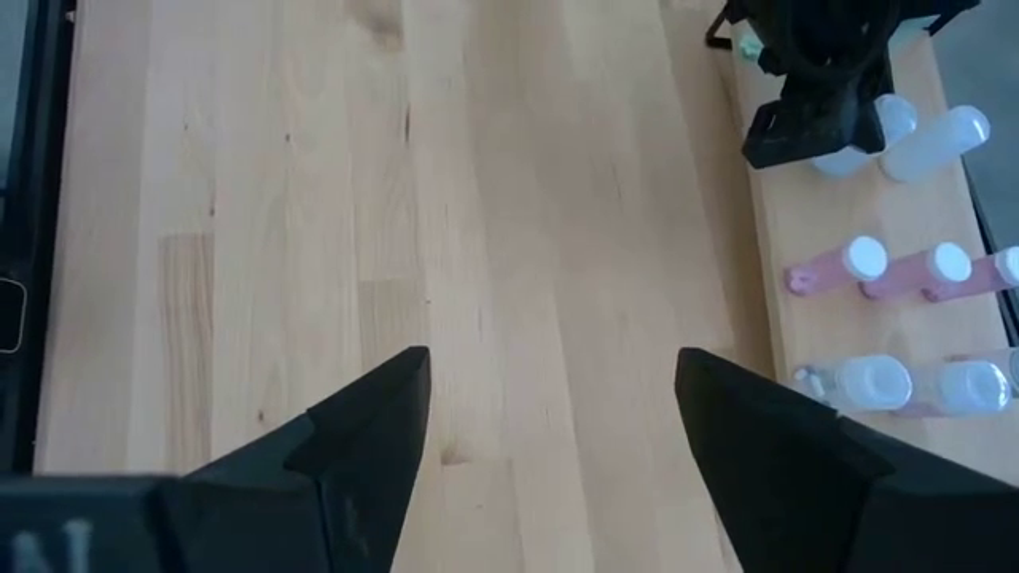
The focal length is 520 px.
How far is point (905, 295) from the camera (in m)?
0.392
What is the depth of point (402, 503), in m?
0.088
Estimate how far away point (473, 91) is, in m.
0.422
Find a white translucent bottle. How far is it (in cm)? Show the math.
Position in the image: (960, 389)
Edges: (954, 362), (954, 416)
Apparent size = 416 − 362 = 54 px
Real size ≈ 3.3 cm
Distance = focal length × real size / apparent size = 520 × 3.3 / 54 = 31.8 cm
